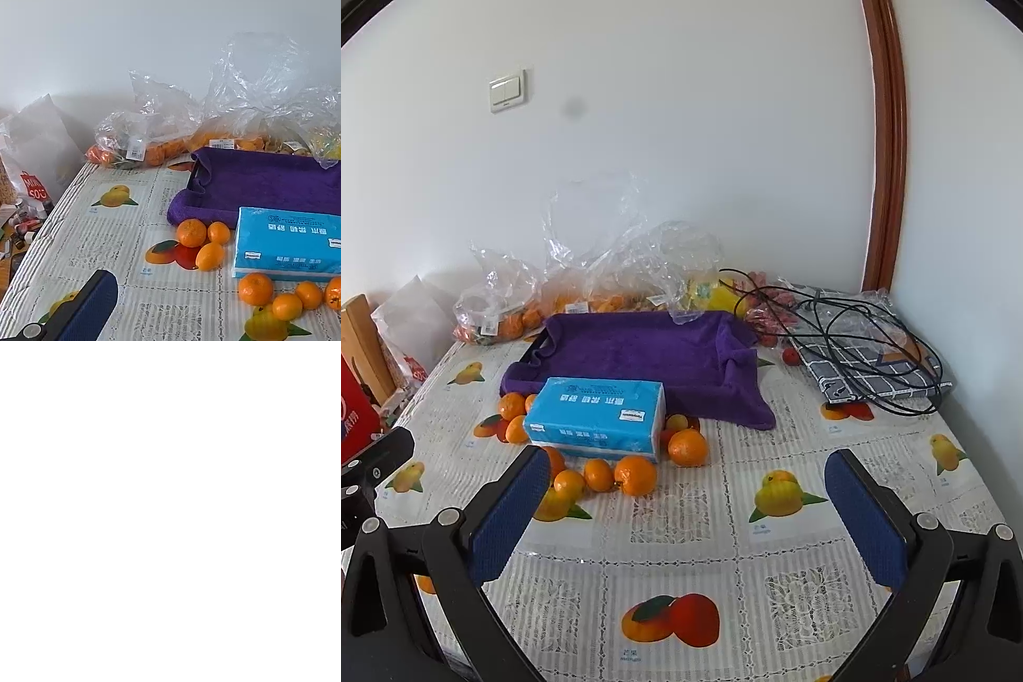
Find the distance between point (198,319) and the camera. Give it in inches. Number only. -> 11.0
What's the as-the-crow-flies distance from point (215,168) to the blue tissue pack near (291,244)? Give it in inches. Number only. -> 11.0
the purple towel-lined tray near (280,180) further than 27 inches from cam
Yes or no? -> no
